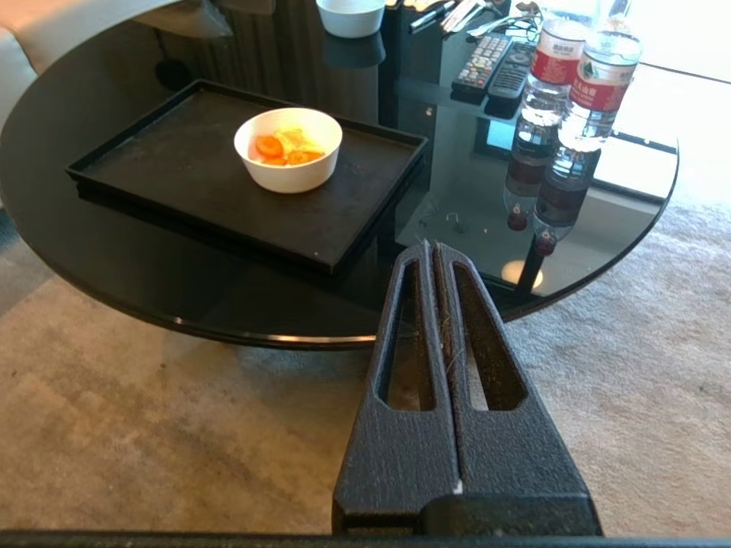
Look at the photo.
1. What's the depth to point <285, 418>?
roughly 82 cm
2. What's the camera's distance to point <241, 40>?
roughly 84 cm
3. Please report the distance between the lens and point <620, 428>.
roughly 79 cm
